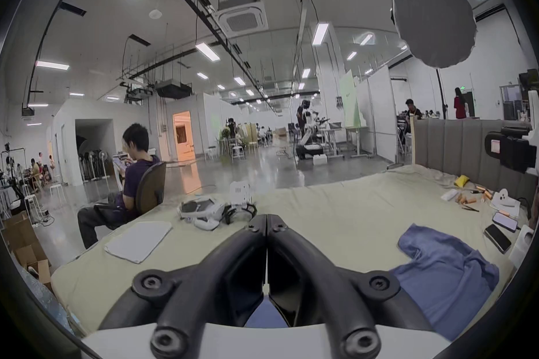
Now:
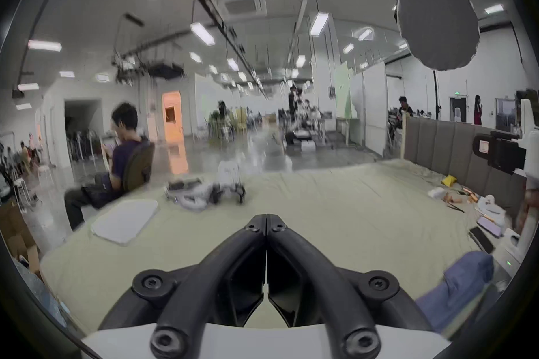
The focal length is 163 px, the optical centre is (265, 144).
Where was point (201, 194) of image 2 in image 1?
[213, 213]
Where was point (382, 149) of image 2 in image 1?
[394, 156]
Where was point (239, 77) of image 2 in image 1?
[247, 94]
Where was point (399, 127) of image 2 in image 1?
[408, 131]
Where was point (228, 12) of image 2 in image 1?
[230, 28]
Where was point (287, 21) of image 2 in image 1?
[289, 33]
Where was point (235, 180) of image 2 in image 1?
[246, 198]
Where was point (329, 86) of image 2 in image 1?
[336, 95]
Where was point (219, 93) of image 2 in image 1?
[228, 110]
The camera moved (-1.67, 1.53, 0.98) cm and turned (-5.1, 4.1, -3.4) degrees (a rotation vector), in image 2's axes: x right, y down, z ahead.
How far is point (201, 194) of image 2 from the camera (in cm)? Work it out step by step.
Same point in image 1: (213, 213)
Lens distortion: too large to triangulate
Estimated depth ≈ 69.8 cm
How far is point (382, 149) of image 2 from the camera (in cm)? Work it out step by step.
Same point in image 1: (394, 156)
Lens distortion: too large to triangulate
Estimated depth ≈ 251.1 cm
